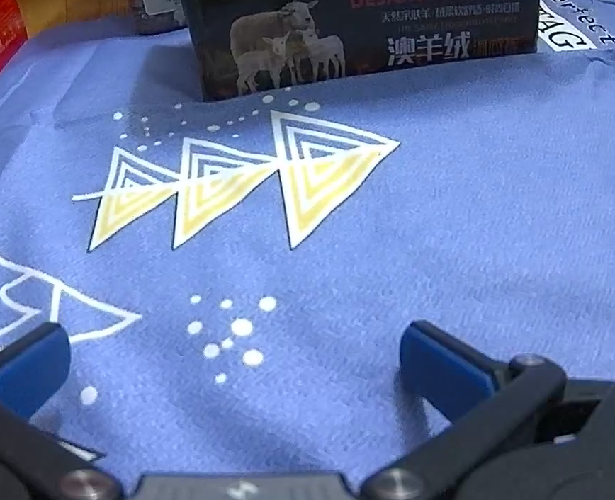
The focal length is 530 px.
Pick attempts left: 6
> Which is nearer in depth, the surface at 364,240 or the surface at 147,366? Answer in JSON.
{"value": "surface at 147,366"}
> Need to know the nearer one: the surface at 194,350 or the point at 358,18. Answer in JSON.
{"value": "surface at 194,350"}
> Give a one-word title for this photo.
Gripper
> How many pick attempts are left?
6 pick attempts
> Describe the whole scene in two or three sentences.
A gripper with two blue-padded jaws is open above a blue cloth printed with white and yellow triangles and white dots. At the top, a dark box with pictures of sheep and Chinese writing sits on the cloth. Part of a white label or print with black lettering shows in the top right corner.
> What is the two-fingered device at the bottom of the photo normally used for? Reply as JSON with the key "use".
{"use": "gripping and picking up objects"}
